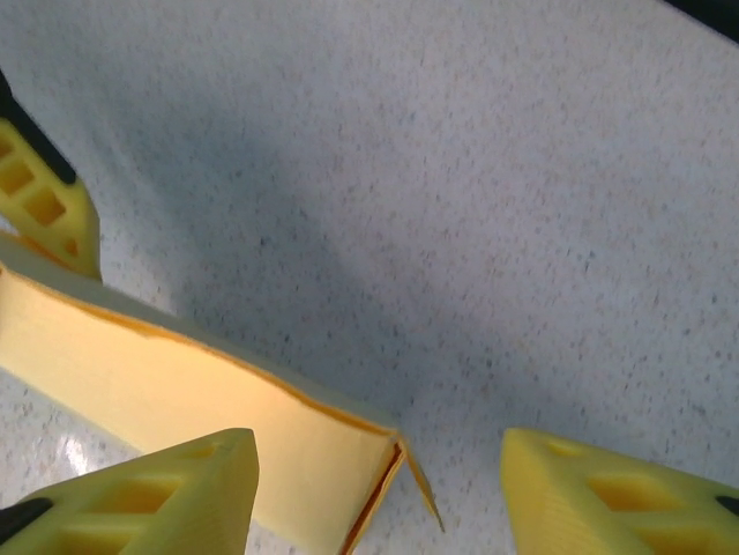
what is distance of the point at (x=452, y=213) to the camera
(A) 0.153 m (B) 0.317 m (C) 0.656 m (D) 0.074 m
B
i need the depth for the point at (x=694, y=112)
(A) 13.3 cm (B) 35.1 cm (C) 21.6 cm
B
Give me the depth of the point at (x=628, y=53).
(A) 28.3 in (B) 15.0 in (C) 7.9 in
B
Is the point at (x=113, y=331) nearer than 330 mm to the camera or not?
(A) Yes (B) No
A
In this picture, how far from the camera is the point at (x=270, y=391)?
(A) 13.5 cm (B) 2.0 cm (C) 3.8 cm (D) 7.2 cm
A
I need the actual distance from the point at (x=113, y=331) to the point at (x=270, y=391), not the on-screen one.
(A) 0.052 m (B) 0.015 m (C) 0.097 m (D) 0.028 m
A
